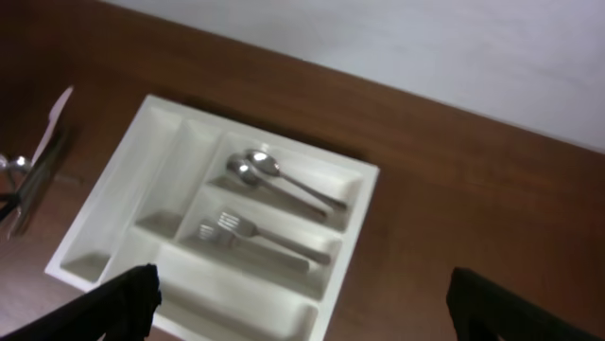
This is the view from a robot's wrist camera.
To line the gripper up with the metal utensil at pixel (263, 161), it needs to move seven centimetres left.
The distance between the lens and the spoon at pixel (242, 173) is fifty-two centimetres.
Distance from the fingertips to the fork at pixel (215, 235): forty-five centimetres.
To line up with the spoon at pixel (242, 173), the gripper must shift left.
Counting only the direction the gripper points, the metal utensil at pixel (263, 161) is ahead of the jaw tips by forty-one centimetres.
